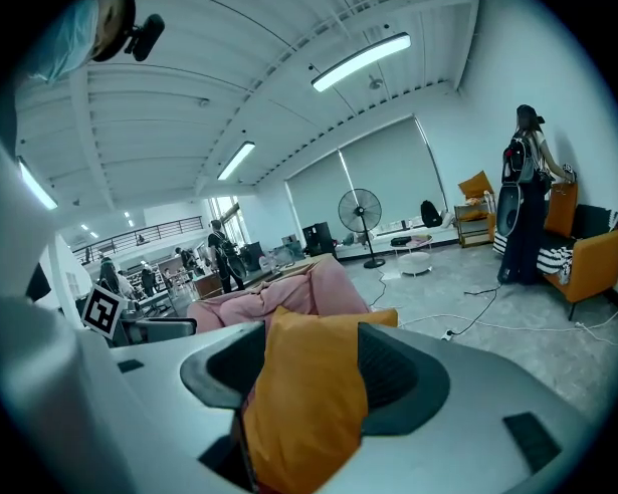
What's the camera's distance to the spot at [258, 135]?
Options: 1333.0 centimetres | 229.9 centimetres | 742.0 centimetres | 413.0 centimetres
229.9 centimetres
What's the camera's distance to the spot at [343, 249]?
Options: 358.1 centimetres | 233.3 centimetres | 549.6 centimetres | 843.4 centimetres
358.1 centimetres
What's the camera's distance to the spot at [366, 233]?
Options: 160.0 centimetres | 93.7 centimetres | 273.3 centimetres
273.3 centimetres
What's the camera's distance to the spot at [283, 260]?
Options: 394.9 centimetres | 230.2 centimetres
394.9 centimetres
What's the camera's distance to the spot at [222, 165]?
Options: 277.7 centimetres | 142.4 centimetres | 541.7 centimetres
277.7 centimetres
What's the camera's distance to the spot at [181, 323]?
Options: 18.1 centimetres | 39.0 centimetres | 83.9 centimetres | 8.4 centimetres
18.1 centimetres
